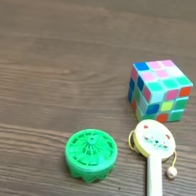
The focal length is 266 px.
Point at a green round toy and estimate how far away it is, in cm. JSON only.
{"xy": [91, 154], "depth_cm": 26.1}
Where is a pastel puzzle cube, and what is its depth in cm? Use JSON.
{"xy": [159, 91], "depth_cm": 29.5}
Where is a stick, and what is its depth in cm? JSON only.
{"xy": [154, 154], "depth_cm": 27.8}
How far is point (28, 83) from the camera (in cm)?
36.2
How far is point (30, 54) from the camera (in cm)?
41.5
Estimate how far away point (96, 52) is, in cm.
44.4
